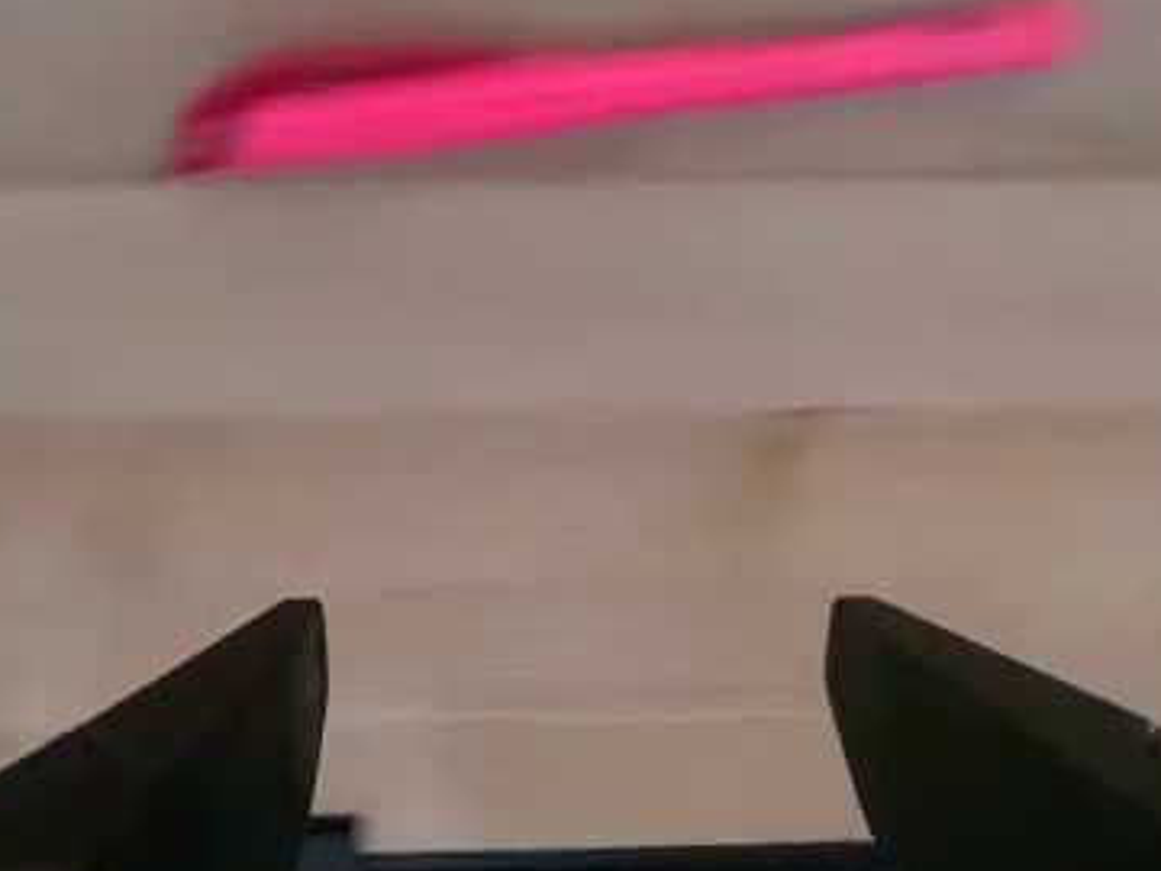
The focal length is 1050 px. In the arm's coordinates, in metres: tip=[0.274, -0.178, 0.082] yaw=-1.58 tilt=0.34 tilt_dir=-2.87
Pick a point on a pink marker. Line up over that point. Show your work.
Pink marker: pixel (324, 108)
Where the gripper would land: (495, 235)
Offset right in the picture ≈ -0.027 m
Offset up in the picture ≈ 0.027 m
Picture right, in the arm's axes = (cos(yaw), sin(yaw)) = (cos(-1.58), sin(-1.58)) = (-0.009, -1.000)
Picture up, in the arm's axes = (-sin(yaw), cos(yaw)) = (1.000, -0.009)
Move = offset right * picture right + offset up * picture up = -0.027 * (-0.009, -1.000) + 0.027 * (1.000, -0.009) = (0.027, 0.027) m
Target = tip + move = (0.274, -0.178) + (0.027, 0.027) = (0.301, -0.151) m
Length of the move = sqrt(0.027^2 + 0.027^2) = 0.038 m
Lined up before the move (within 0.02 m)? 0.038 >= 0.02, so no
